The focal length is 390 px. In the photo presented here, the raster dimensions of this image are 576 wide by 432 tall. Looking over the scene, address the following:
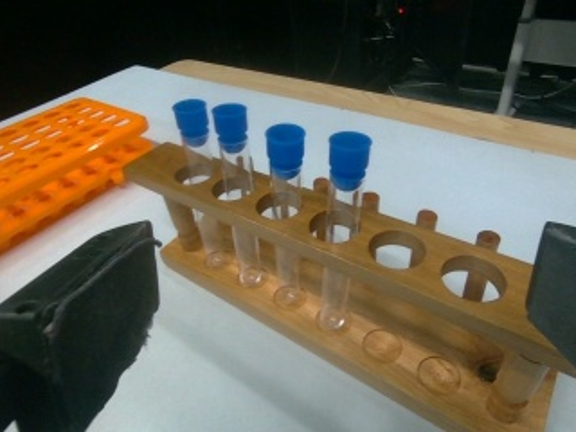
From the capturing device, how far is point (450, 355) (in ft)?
0.63

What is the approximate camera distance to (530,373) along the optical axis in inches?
5.63

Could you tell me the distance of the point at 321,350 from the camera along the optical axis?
8.30 inches

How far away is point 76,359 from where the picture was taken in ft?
0.21

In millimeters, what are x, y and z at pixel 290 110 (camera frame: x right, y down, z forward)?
(4, -124, 461)

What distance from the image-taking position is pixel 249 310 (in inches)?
9.47

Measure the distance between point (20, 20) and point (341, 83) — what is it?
111.2 centimetres

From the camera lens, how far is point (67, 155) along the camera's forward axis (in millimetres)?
334

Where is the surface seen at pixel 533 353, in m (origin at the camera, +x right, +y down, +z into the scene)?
(0.080, 0.045, 0.123)

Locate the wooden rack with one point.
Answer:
(387, 297)

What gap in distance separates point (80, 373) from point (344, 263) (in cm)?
10.9

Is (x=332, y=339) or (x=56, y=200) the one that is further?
(x=56, y=200)

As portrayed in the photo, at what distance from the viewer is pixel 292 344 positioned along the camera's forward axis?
22.5cm

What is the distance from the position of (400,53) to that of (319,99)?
1658 mm

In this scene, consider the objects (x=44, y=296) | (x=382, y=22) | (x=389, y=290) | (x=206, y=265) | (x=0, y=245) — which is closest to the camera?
(x=44, y=296)

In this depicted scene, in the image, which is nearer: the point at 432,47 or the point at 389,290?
the point at 389,290

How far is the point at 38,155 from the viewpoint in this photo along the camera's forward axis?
343 millimetres

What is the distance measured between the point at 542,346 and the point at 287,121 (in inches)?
14.38
